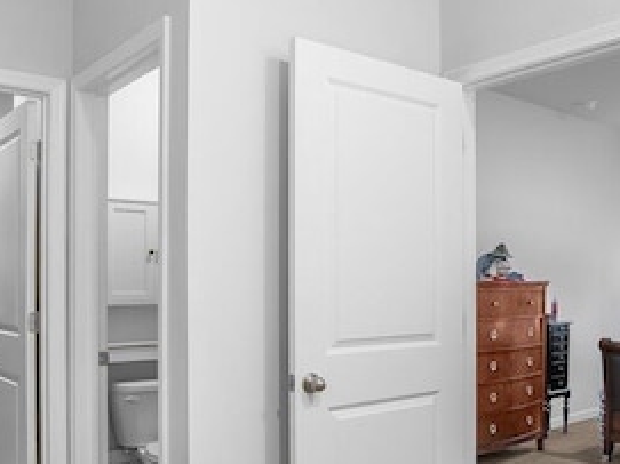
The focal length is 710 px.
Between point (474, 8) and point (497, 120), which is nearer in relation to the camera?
point (474, 8)

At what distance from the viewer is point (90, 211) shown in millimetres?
3016

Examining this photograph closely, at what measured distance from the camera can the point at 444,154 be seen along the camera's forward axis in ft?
8.85

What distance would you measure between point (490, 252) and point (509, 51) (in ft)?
9.76

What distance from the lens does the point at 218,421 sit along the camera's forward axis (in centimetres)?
224

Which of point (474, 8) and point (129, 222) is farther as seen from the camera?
point (129, 222)

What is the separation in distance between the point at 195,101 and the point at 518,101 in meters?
4.18

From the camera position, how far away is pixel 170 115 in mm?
2352

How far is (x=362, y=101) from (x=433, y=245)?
59cm

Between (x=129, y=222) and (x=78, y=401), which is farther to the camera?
(x=129, y=222)

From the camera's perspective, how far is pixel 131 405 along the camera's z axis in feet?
11.7

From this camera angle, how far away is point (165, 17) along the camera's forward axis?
239cm

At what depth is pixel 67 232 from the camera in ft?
9.86

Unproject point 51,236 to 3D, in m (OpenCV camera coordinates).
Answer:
(-1.02, 0.03, 2.99)

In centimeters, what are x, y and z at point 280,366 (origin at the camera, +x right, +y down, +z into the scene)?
(-9, 46, 241)

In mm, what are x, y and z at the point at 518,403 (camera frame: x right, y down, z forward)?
(1479, 1214, 4842)

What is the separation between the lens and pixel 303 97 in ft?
7.54

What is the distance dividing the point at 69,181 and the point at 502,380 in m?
3.13

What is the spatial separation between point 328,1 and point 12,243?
1711 mm

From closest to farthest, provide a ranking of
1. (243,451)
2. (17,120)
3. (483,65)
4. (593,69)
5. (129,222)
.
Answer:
1. (243,451)
2. (483,65)
3. (17,120)
4. (129,222)
5. (593,69)

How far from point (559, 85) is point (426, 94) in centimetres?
321

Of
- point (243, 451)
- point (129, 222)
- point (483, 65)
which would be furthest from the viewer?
point (129, 222)

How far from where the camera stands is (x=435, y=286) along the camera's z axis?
8.62 feet
